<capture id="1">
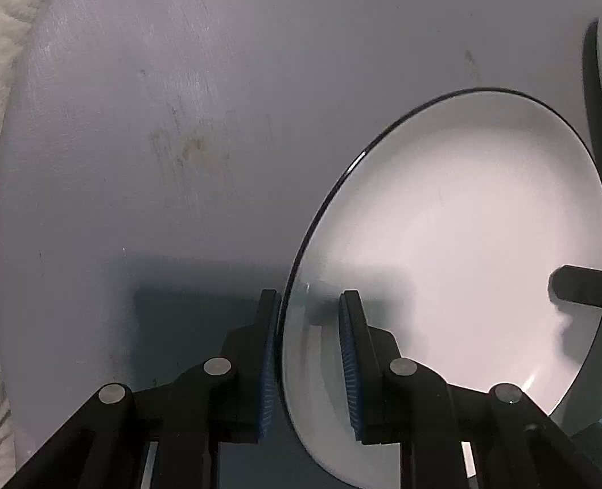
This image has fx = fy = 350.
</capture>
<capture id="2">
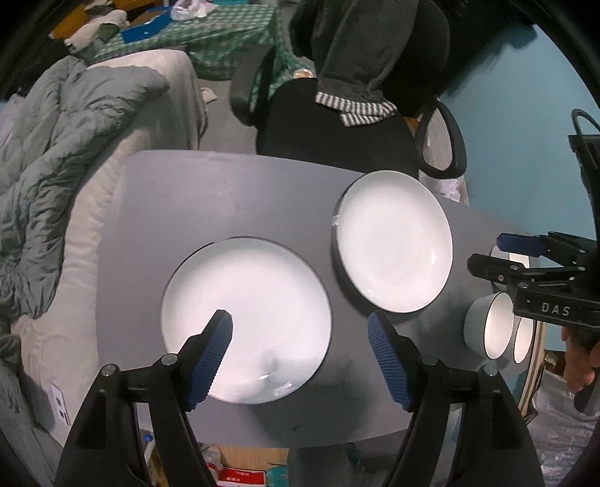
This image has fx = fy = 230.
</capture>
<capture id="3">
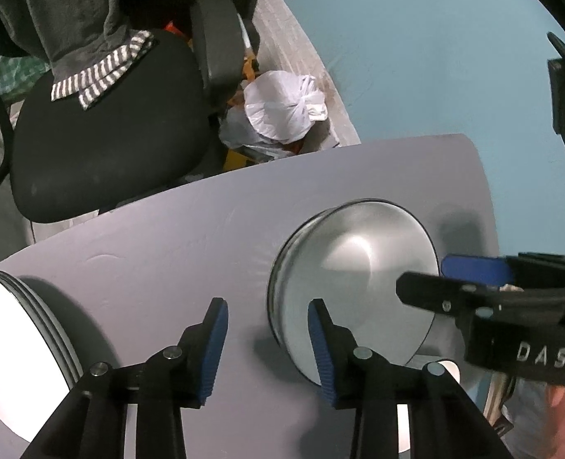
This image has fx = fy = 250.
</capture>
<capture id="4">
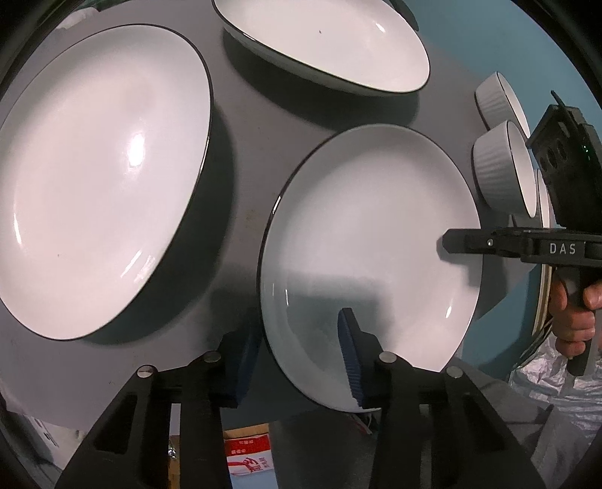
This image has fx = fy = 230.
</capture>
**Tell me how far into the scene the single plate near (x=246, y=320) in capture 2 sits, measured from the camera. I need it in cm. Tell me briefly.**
Its depth is about 23.6 cm.

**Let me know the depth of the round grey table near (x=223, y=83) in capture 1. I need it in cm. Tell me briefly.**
11.0 cm.

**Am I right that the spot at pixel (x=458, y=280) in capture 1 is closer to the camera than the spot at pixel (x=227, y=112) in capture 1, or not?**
No.

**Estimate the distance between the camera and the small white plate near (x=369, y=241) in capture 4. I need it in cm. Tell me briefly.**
It's roughly 12.7 cm from the lens.

